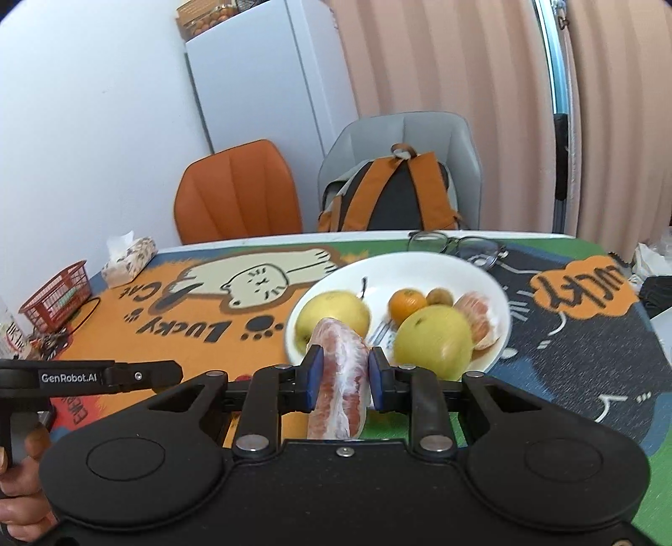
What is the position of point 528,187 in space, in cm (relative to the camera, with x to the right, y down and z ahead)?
(89.7, -43.9, 130.4)

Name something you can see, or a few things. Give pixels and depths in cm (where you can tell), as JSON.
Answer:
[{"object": "backpack", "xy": [395, 193], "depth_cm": 71.7}, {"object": "peeled pink pomelo segment", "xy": [342, 378], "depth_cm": 11.9}, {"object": "red basket", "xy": [57, 294]}, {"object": "mandarin", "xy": [406, 303], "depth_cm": 29.1}, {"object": "tissue box", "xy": [128, 261], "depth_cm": 57.7}, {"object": "grey chair", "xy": [420, 130], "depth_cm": 76.9}]

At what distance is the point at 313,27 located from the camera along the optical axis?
2.866 feet

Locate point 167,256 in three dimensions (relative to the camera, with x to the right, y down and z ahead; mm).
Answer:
(-426, -49, 666)

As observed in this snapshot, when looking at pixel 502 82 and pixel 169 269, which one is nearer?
pixel 169 269

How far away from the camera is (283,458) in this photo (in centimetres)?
5.3

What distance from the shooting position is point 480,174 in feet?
2.17

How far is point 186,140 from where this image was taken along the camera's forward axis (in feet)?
3.50

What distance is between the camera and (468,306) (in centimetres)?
25.6

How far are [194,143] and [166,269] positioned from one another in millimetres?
781

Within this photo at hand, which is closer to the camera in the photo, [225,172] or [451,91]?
[225,172]

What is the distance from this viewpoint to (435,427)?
0.06 metres

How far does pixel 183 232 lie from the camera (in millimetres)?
1063

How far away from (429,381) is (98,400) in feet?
1.39

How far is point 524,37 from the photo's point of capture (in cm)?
91.6

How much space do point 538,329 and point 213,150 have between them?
136.5cm

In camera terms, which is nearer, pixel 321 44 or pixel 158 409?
pixel 158 409

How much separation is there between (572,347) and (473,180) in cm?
52.9
